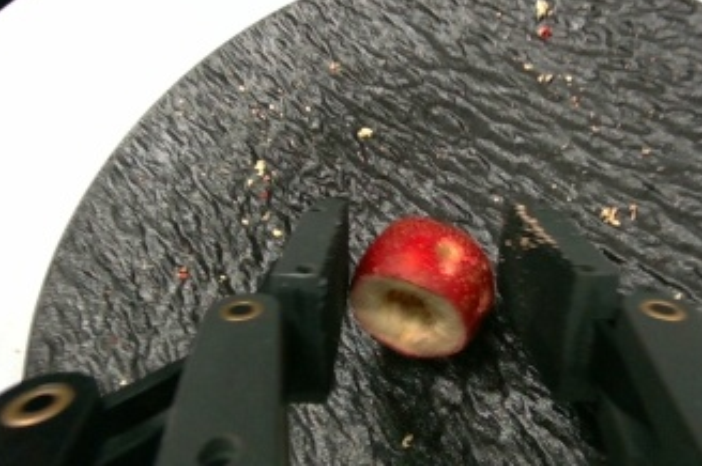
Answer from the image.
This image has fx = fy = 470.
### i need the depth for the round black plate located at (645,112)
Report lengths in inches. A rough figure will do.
Somewhere near 5 in.

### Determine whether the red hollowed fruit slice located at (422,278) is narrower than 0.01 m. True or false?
False.

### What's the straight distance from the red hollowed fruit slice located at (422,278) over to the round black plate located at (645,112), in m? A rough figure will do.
0.08 m or so.

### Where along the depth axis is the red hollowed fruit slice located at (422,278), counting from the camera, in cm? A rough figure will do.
Depth: 8 cm.

